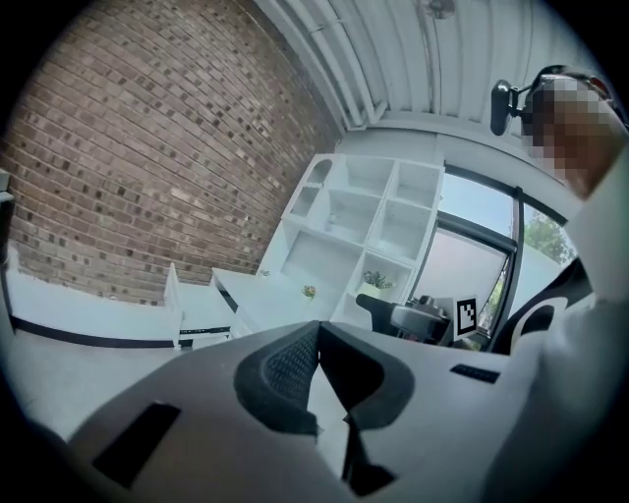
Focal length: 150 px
Prompt: how far is it the spot at (269,343) to the drawer at (197,309)
Round it.
Response: 0.8 metres

Prompt: Depth to the drawer at (197,309), please. Round it.
Response: 0.6 metres

Prompt: Which of the two, the spot at (415,163) or the spot at (290,281), is further from the camera?
Response: The spot at (290,281)

Prompt: Farther one, the spot at (285,198) or the spot at (269,343)?
Response: The spot at (285,198)

Prompt: Determine whether the spot at (314,118) is positioned at a distance of less than 2 metres from the camera. Return a boolean.
Response: True

Prompt: Depth reading at the spot at (282,212)? Round it.
Response: 1.3 metres

Prompt: what depth is the spot at (349,138) at
Round it.
Response: 1.5 metres

